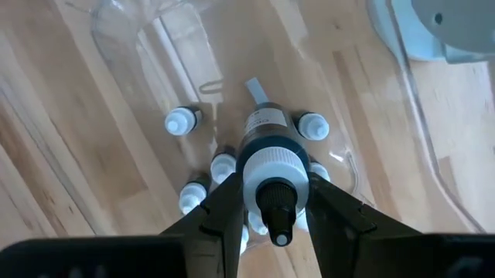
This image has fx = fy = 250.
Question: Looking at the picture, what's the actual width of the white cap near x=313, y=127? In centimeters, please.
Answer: 2.1 cm.

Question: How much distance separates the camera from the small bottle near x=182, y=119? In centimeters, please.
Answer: 15.3 cm.

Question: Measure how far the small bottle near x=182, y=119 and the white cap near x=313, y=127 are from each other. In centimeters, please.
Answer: 8.8 cm.

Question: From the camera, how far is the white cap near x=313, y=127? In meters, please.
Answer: 0.175 m.

